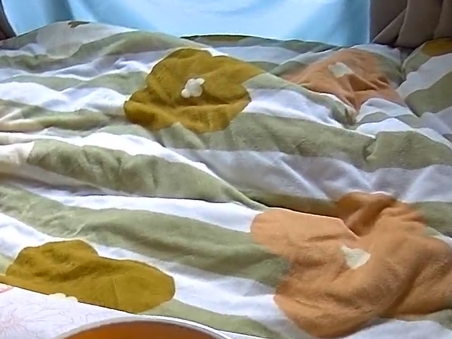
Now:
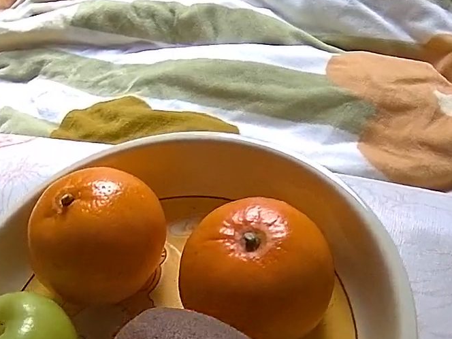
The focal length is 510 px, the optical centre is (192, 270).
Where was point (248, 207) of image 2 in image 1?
out of view
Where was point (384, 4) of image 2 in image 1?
[305, 164]
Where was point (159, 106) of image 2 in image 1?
[105, 253]
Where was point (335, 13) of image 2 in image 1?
[261, 172]
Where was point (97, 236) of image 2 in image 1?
out of view
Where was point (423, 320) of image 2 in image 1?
out of view
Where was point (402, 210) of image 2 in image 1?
out of view
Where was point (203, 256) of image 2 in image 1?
out of view
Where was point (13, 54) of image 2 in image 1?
out of view
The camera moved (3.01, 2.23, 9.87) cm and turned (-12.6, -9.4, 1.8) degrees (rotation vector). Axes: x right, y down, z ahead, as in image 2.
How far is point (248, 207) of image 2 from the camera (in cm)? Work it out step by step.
Same point in image 1: out of view, so can't triangulate
Estimated depth ≈ 18.9 cm
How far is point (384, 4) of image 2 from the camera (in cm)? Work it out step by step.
Same point in image 1: (305, 164)
Lens distortion: too large to triangulate
Estimated depth ≈ 56.5 cm
